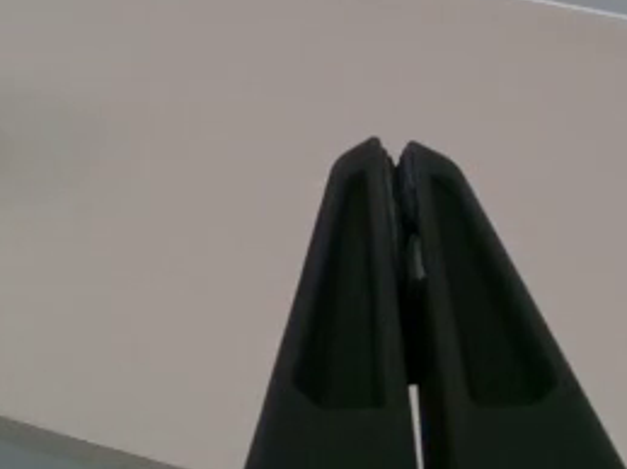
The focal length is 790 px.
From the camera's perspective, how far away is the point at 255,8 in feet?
1.930

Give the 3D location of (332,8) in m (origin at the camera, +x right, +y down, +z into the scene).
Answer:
(0.015, -0.174, 0.599)

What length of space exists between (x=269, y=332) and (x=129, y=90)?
20.8 cm

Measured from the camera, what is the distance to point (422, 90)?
527mm

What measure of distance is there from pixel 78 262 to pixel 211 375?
0.094 m

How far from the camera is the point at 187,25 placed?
0.562m

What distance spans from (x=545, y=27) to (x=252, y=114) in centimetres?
26.6

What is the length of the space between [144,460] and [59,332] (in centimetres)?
7.4

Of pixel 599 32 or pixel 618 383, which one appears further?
pixel 599 32

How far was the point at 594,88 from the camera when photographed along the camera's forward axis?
0.549 m

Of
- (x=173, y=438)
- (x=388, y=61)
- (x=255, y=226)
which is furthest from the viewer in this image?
(x=388, y=61)

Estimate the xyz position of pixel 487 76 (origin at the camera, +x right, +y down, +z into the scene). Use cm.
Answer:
(12.2, -11.2, 54.7)

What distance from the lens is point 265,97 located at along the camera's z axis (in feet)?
1.650

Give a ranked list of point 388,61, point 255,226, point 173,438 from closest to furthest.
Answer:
point 173,438 < point 255,226 < point 388,61

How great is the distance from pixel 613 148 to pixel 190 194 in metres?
0.269

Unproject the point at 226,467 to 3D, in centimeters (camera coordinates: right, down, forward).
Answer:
(-3.5, 9.4, 32.7)

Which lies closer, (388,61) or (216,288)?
(216,288)

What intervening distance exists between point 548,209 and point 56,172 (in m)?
0.277

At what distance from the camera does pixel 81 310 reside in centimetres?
37.3

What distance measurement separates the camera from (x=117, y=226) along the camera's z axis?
0.413 meters

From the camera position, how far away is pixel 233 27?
0.567m

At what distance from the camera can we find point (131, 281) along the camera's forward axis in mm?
388
